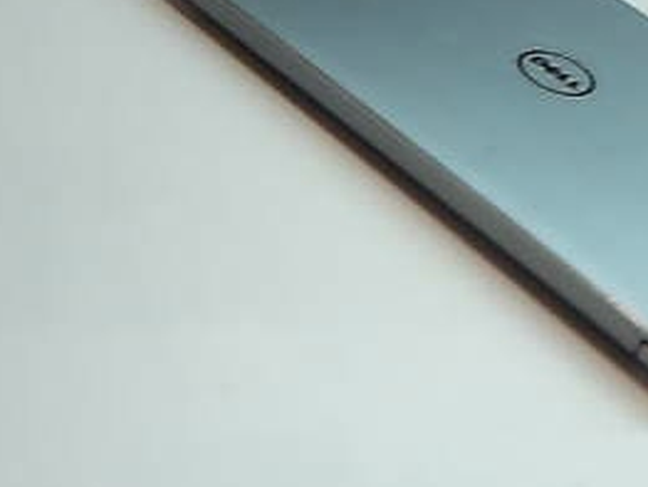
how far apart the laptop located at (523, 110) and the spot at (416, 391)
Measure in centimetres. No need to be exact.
~17 centimeters

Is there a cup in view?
No, there is no cup in view.

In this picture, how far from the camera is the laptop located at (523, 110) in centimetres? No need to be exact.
~50 centimeters

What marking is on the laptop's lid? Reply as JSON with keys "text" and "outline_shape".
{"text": "DELL", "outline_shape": "oval"}

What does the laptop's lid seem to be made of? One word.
Metal

